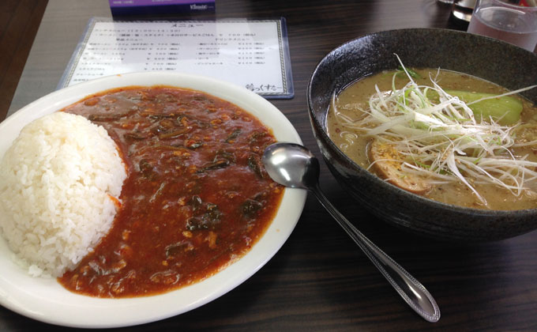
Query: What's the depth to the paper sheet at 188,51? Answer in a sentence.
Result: The z-distance from the camera to the paper sheet at 188,51 is 62.2 centimetres.
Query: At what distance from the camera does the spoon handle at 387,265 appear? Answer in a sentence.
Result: From where the picture was taken, the spoon handle at 387,265 is about 37.0 centimetres away.
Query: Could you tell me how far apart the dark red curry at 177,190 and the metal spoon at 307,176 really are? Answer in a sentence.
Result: The dark red curry at 177,190 and the metal spoon at 307,176 are 10.4 centimetres apart.
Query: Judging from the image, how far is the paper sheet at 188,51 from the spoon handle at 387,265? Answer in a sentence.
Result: Measured in 3D, the distance from the paper sheet at 188,51 to the spoon handle at 387,265 is 37.1 centimetres.
